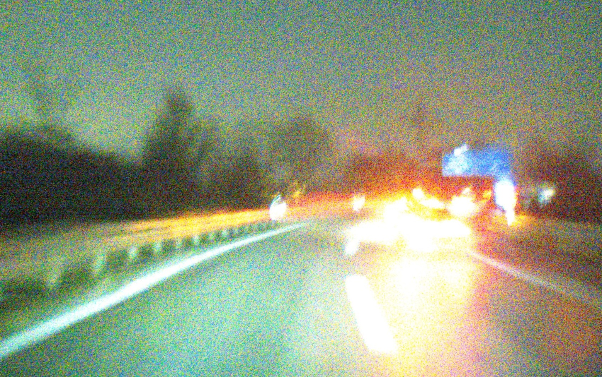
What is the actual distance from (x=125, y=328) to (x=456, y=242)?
10.9 m

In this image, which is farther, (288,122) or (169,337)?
(288,122)

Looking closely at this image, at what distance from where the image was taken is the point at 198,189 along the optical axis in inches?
1339

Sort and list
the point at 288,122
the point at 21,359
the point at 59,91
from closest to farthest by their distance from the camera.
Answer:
the point at 21,359, the point at 59,91, the point at 288,122

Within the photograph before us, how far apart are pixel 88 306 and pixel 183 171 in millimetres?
23402

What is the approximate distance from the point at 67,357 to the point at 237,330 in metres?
2.05

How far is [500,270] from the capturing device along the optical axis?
48.5 ft

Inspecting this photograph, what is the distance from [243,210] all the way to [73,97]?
18.4m

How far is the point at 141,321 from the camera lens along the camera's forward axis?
7739 millimetres

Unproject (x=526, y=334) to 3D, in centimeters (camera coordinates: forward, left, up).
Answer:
(748, -273, -168)

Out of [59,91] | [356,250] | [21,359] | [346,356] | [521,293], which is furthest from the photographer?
[59,91]

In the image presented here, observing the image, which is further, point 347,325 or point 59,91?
point 59,91

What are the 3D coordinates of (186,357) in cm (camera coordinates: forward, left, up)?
(621, 114, -160)

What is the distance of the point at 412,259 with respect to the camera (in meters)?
16.5

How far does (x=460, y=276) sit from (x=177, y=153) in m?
25.5

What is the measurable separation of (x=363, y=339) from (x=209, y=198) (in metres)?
28.6

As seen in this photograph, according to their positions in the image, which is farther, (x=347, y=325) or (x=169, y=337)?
(x=347, y=325)

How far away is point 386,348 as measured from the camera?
670 cm

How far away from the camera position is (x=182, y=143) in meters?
40.0

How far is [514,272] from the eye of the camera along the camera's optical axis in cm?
1453

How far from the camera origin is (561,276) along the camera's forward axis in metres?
13.6

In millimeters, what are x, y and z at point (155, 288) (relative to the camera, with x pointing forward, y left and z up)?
(10820, 2527, -1640)

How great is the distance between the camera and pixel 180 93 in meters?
41.3
